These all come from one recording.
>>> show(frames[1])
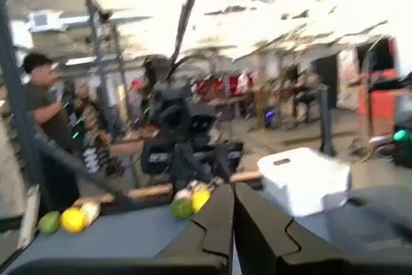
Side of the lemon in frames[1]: left.
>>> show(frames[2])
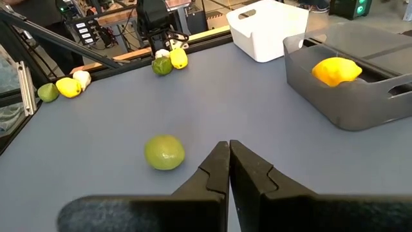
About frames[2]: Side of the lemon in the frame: right.
